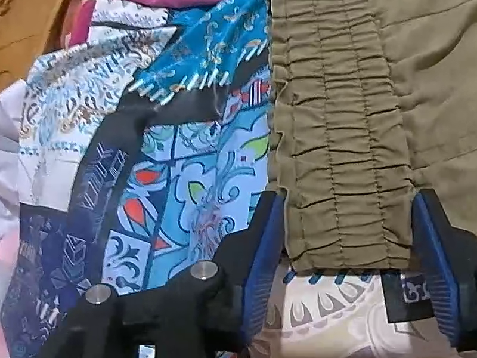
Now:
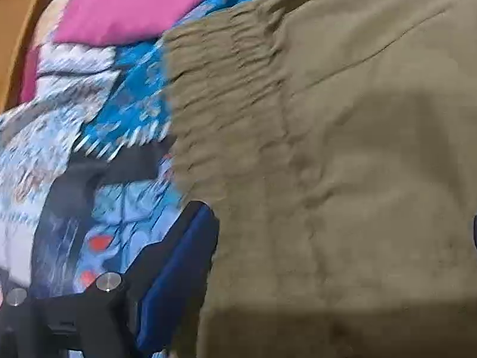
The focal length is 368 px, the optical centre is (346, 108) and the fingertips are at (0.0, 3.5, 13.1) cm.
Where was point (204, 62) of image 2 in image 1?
out of view
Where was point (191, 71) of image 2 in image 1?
out of view
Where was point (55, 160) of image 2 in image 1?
[107, 98]
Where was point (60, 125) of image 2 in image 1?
[113, 69]
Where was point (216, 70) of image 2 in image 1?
out of view
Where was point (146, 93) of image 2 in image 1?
[205, 46]
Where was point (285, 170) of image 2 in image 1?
[381, 79]
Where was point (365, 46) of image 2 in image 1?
[446, 0]
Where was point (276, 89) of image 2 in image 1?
[373, 19]
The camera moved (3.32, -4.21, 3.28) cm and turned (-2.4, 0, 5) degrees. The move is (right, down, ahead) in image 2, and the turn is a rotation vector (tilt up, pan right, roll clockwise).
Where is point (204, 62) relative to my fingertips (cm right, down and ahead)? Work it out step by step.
Match in image 1: out of view, so can't triangulate
Estimated depth ≈ 15.1 cm
Right of the camera ≈ -6.2 cm
Down from the camera ≈ -2.0 cm
From the fingertips = (right, down, depth) − fingertips = (-6.2, -2.0, 15.1) − (0.0, 3.5, 13.1) = (-6.2, -5.5, 2.0) cm
Would the fingertips close on that exact spot? no
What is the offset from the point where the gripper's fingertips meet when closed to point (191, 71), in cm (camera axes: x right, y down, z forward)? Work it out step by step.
Match in image 1: out of view, so can't triangulate
Estimated depth ≈ 14.8 cm
Right of the camera ≈ -6.7 cm
Down from the camera ≈ -1.6 cm
From the fingertips = (right, down, depth) − fingertips = (-6.7, -1.6, 14.8) − (0.0, 3.5, 13.1) = (-6.7, -5.1, 1.7) cm
Would the fingertips close on that exact spot? no
